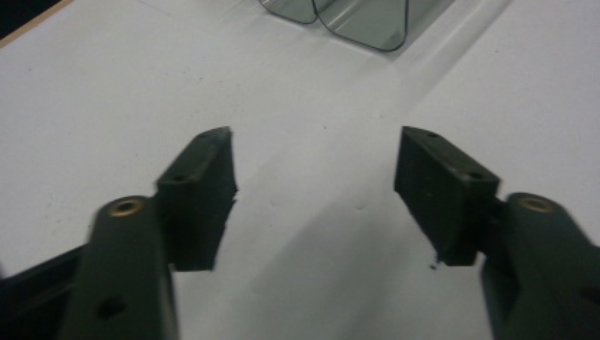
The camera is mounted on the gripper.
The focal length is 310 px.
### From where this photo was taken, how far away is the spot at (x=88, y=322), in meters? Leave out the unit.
0.047

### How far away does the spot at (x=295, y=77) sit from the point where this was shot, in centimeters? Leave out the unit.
17.3

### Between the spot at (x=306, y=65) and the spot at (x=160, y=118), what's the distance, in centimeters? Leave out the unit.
9.2

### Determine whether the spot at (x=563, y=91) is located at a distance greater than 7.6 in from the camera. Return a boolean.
false

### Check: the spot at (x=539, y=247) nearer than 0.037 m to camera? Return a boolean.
false

